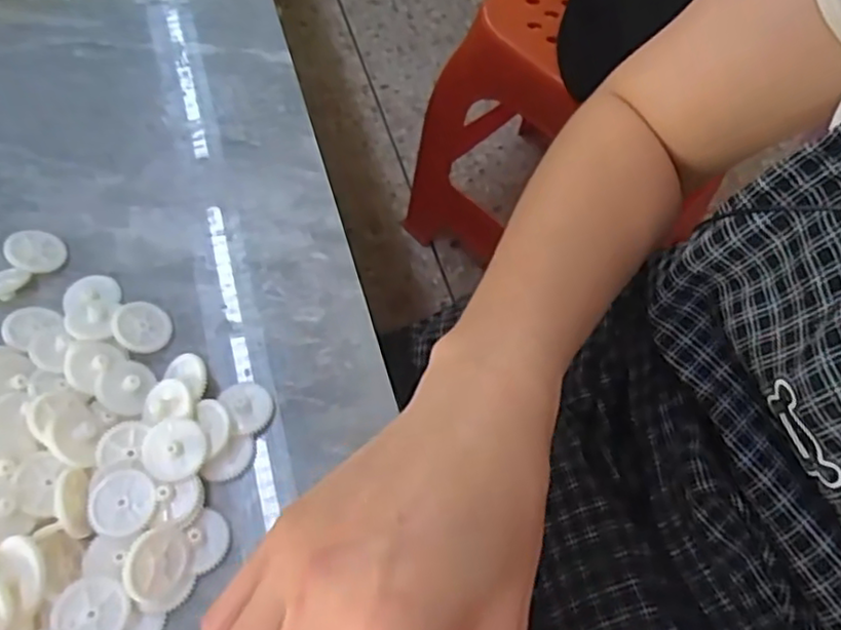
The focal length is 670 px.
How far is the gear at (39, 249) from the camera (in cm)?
28.1
